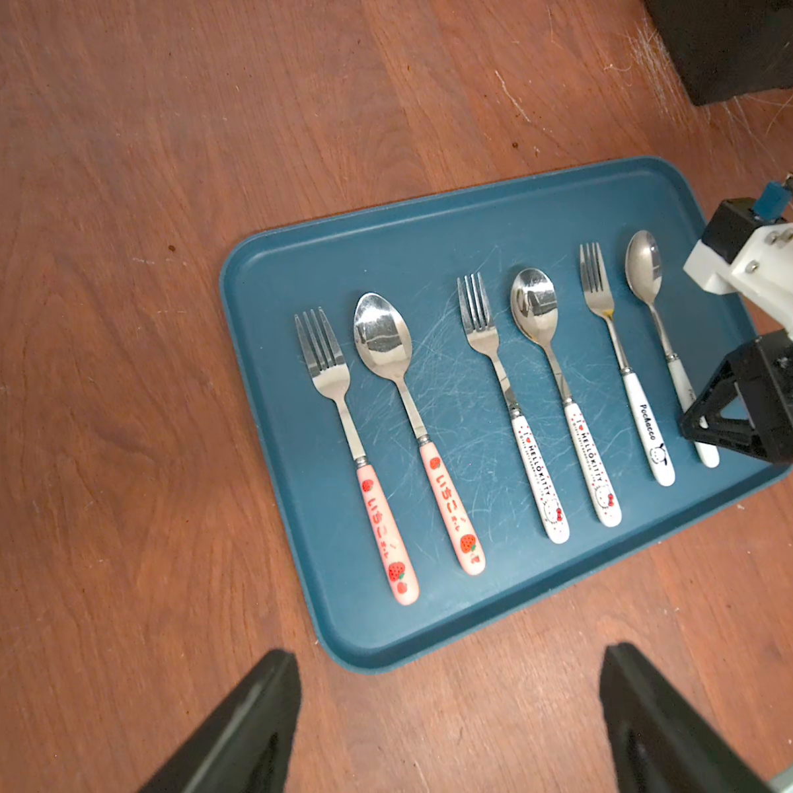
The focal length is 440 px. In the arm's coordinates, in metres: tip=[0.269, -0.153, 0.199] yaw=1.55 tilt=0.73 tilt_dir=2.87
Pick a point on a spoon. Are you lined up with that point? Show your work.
Spoon: pixel (532, 287)
Going straight down, the gripper lands at: (389, 569)
Gap right in the image: about 0.095 m
Gap up in the image: about 0.179 m
Image right, in the arm's axes = (cos(yaw), sin(yaw)) = (cos(1.55), sin(1.55)) = (0.021, 1.000)
Image up, in the arm's axes = (-sin(yaw), cos(yaw)) = (-1.000, 0.021)
Move = gap right * image right + gap up * image up = 0.095 * (0.021, 1.000) + 0.179 * (-1.000, 0.021) = (-0.177, 0.099) m
New position = tip + move = (0.269, -0.153) + (-0.177, 0.099) = (0.092, -0.054) m
Length of the move = sqrt((-0.177)^2 + 0.099^2) = 0.203 m
Lined up (within 0.02 m)? 0.203 >= 0.02, so no
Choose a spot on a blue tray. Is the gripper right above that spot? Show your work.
Blue tray: pixel (400, 249)
Going straight down, the gripper lands at: (389, 569)
Gap right in the image: about 0.001 m
Gap up in the image: about 0.205 m
Image right, in the arm's axes = (cos(yaw), sin(yaw)) = (cos(1.55), sin(1.55)) = (0.021, 1.000)
Image up, in the arm's axes = (-sin(yaw), cos(yaw)) = (-1.000, 0.021)
Move = gap right * image right + gap up * image up = 0.001 * (0.021, 1.000) + 0.205 * (-1.000, 0.021) = (-0.205, 0.005) m
New position = tip + move = (0.269, -0.153) + (-0.205, 0.005) = (0.064, -0.148) m
Length of the move = sqrt((-0.205)^2 + 0.005^2) = 0.205 m
Lined up (within 0.02 m)? 0.205 >= 0.02, so no
